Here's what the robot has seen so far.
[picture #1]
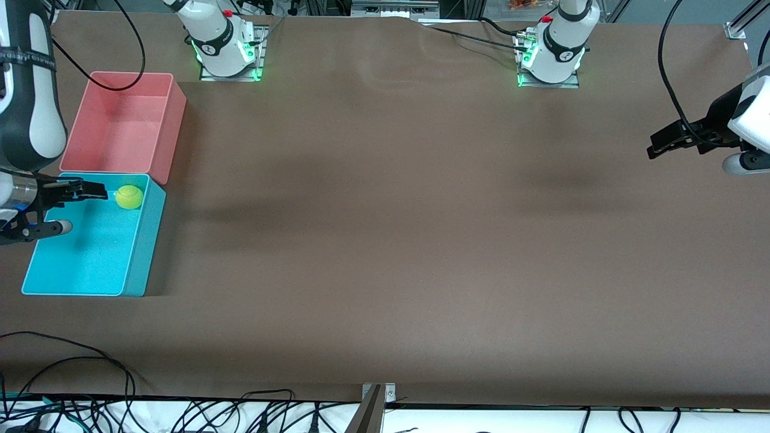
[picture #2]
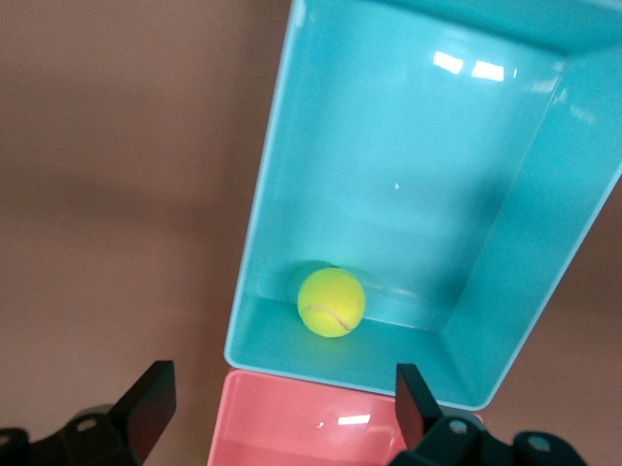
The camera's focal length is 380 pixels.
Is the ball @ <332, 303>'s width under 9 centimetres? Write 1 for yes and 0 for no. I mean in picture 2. 1
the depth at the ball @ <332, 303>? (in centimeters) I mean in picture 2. 34.4
